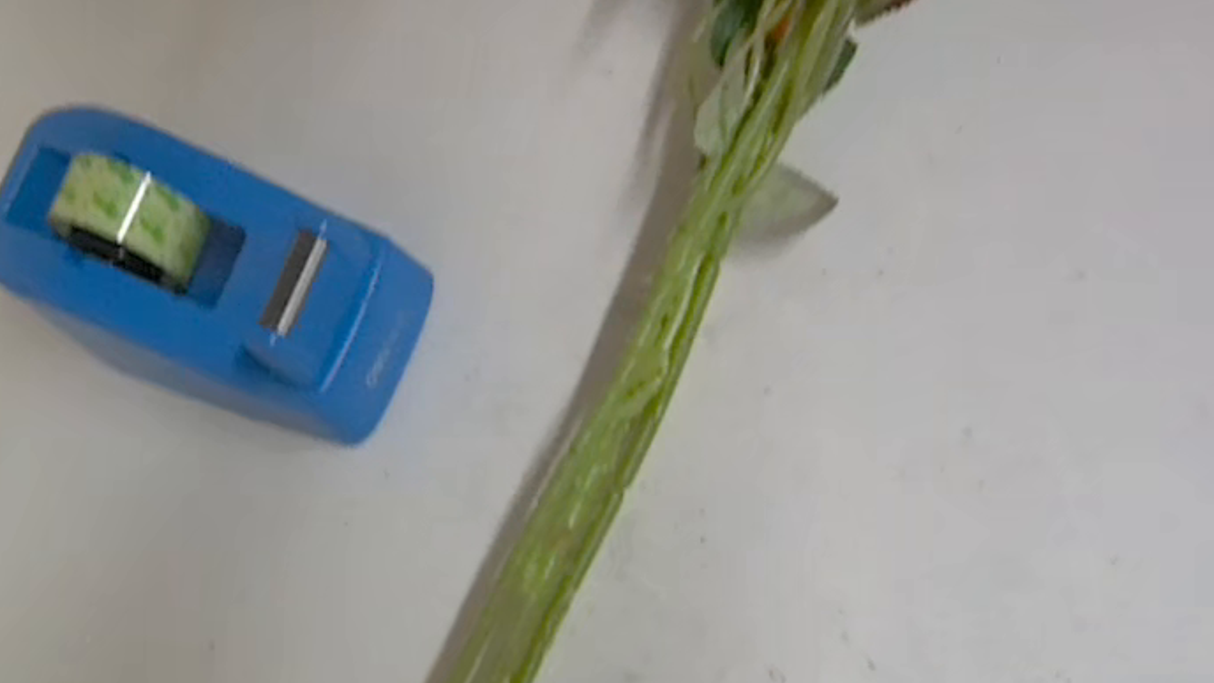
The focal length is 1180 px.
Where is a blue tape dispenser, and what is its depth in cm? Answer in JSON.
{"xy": [224, 292], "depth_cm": 30.9}
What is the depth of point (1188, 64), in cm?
27.7
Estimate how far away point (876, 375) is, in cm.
28.0
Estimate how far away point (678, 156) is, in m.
0.315
